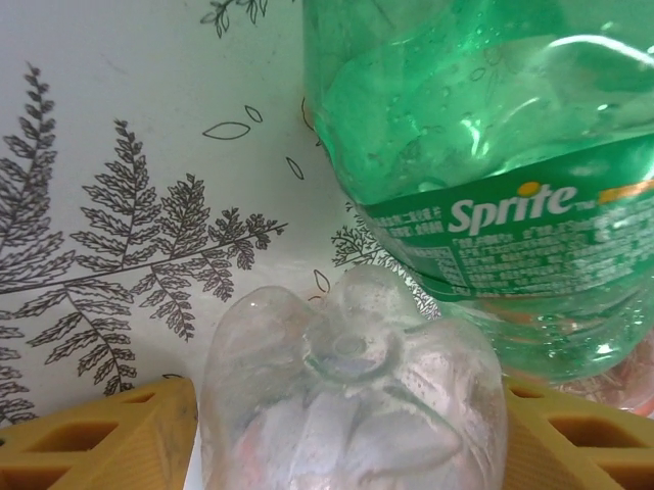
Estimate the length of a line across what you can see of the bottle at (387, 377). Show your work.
True size ≈ 6.1 cm
Edges: (204, 377), (501, 377)
Size in the image = 501 - 204 = 297 px
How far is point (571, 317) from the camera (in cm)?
7.6
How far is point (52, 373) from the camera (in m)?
0.07
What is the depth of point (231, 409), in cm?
7.5
